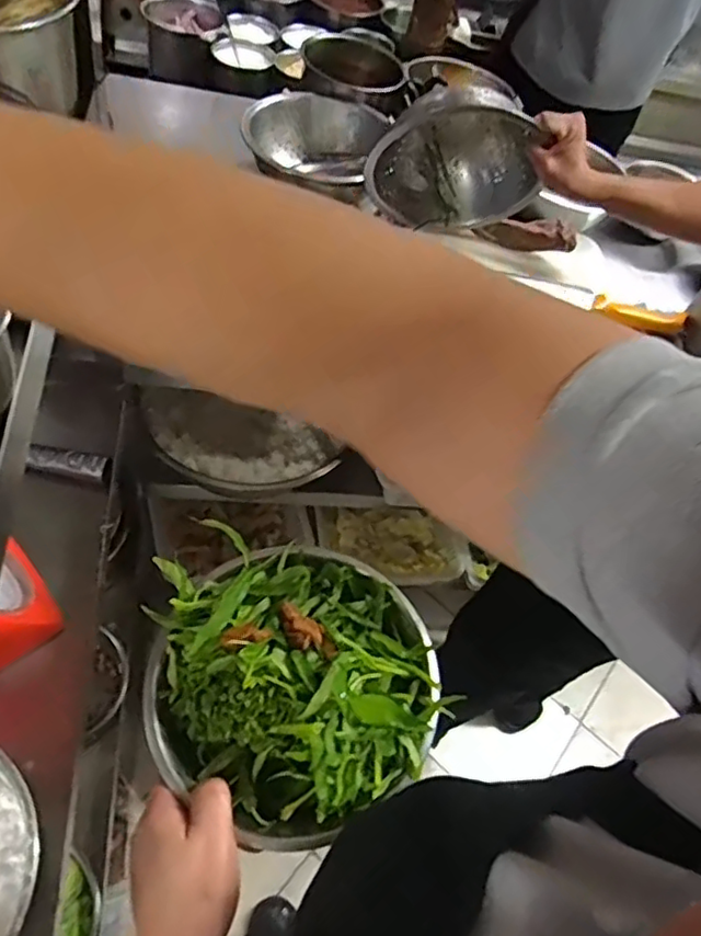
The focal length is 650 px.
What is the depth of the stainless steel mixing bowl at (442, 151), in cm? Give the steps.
Endpoints: (364, 183), (541, 183)
Physical span ~ 24.1 cm
Span in pixels = 541 - 364 = 177 px
Distance from the camera = focal length * physical span / span in pixels = 650 * 24.1 / 177 = 88.5 cm
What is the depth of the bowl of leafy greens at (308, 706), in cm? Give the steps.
Endpoints: (289, 544), (289, 852)
Physical span ~ 23.5 cm
Span in pixels = 852 - 544 = 308 px
Distance from the camera = focal length * physical span / span in pixels = 650 * 23.5 / 308 = 49.6 cm
